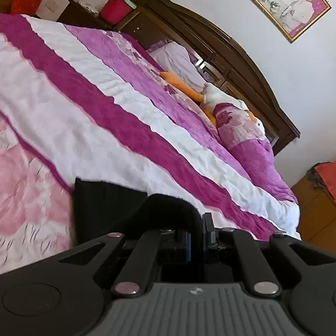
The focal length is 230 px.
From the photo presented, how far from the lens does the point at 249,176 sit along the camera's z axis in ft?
3.496

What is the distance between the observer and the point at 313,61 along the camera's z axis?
179.2cm

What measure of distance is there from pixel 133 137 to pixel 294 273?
0.522m

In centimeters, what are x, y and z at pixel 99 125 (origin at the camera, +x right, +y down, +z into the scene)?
(-14.9, -9.1, 48.6)

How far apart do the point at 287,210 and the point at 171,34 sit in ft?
5.293

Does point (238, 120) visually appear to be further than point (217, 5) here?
No

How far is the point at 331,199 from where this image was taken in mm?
1814

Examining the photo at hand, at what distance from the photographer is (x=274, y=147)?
2192 mm

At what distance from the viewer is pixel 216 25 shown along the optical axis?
173.9 centimetres

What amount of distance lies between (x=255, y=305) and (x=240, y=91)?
7.045 ft

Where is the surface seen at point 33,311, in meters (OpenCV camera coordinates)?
(-0.038, 0.038, 0.047)

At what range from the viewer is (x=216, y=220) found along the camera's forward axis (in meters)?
0.507

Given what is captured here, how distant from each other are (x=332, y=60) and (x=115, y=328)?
102.46 inches

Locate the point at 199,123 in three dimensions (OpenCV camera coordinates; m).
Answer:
(0.157, -0.229, 1.192)

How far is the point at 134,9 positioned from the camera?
5.377 ft

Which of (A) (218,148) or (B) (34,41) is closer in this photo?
(B) (34,41)

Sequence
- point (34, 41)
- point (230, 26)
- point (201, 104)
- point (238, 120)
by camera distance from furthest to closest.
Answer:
point (230, 26) → point (201, 104) → point (238, 120) → point (34, 41)

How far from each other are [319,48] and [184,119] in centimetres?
181.2

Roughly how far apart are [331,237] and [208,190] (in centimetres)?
165.8

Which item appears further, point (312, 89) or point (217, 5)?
point (312, 89)

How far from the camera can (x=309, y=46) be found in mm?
1727

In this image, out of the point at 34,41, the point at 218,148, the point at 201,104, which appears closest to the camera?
the point at 34,41

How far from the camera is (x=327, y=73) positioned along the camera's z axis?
5.960ft
